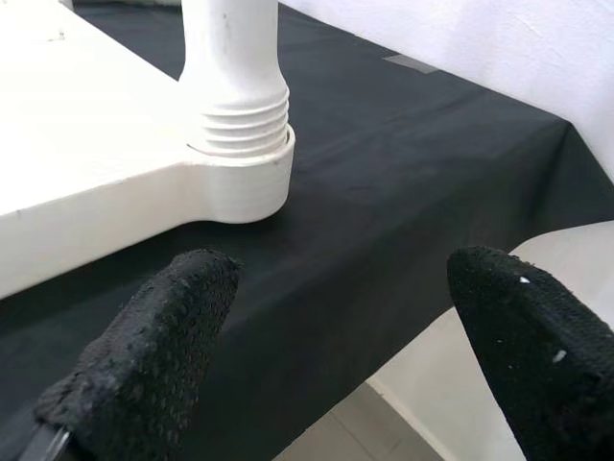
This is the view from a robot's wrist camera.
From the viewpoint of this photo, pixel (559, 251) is 42 centimeters away.
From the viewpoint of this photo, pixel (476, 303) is 9 centimeters away.
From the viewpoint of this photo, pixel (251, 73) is 16 centimeters away.
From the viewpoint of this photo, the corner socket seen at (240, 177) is 18 centimeters away.
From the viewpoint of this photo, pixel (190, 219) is 18 centimeters away.
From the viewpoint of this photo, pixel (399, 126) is 32 centimeters away.
